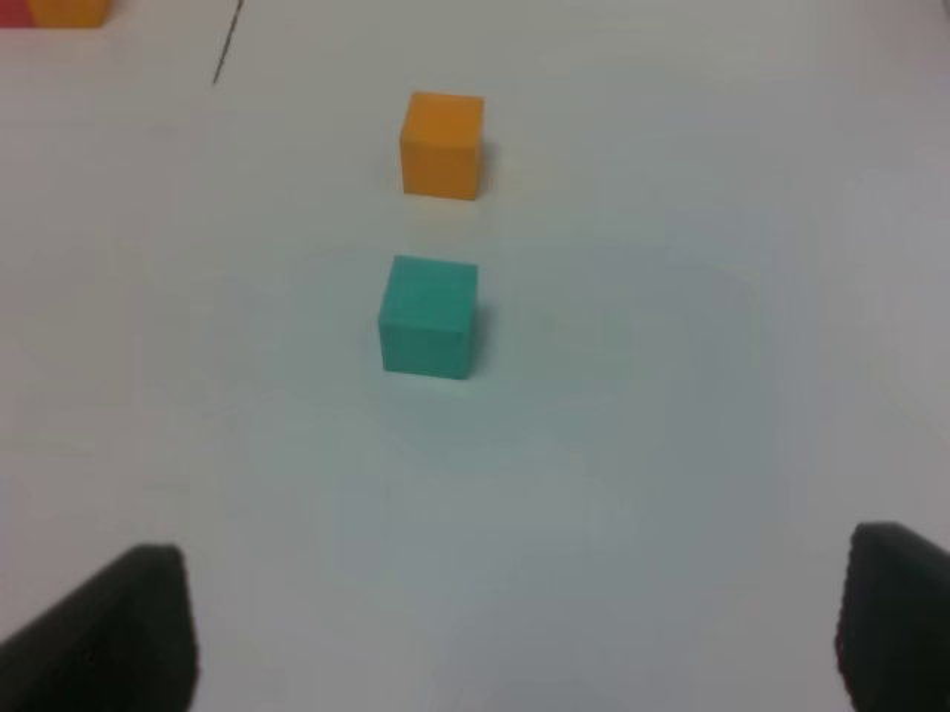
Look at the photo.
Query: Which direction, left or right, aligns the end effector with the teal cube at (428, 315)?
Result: left
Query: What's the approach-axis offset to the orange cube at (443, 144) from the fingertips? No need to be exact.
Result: roughly 0.39 m
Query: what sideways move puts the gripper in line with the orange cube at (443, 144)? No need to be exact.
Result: 0.01 m to the left
